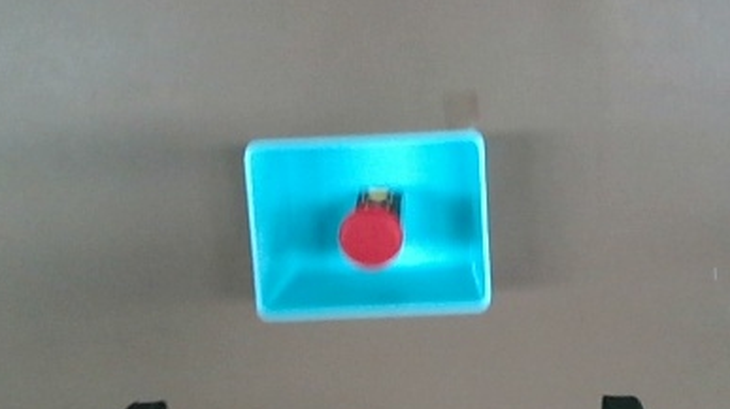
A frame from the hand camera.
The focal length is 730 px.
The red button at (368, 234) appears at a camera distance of 43.6 centimeters.
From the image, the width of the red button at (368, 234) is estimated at 3.7 centimeters.
